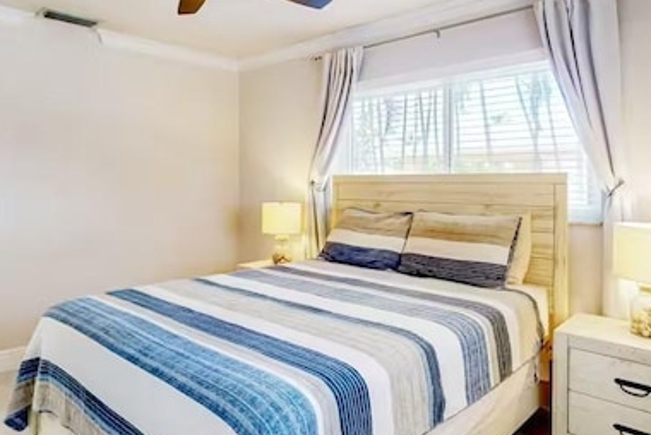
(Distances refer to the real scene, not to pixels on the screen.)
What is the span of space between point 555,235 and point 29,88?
11.6ft

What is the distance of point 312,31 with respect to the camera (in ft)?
12.5

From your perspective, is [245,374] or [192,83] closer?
[245,374]

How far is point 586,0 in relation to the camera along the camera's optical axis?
265 cm

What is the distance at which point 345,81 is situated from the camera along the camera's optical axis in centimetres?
375

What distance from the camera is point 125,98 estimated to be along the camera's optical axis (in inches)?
152

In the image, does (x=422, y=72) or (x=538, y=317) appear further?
(x=422, y=72)

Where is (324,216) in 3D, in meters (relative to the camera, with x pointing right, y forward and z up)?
(-0.02, 3.99, 0.02)

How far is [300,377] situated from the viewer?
146cm

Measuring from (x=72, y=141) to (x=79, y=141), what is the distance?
5 centimetres

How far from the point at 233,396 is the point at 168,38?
338 cm

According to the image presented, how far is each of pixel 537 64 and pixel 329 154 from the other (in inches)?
62.8

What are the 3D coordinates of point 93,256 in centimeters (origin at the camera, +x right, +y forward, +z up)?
(-182, 375, -29)

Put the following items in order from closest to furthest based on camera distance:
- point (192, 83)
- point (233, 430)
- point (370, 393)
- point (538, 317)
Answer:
point (233, 430), point (370, 393), point (538, 317), point (192, 83)

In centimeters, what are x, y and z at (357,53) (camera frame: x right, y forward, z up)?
(23, 367, 125)

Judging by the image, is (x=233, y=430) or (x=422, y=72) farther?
(x=422, y=72)

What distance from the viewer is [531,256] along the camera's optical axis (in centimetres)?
290

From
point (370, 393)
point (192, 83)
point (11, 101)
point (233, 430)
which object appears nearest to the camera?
point (233, 430)

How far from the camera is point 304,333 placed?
1829mm

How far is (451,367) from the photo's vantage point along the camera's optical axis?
74.5 inches

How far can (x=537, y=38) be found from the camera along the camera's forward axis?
291 cm

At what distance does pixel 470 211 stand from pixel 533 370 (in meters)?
0.95

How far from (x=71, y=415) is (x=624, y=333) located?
240 cm
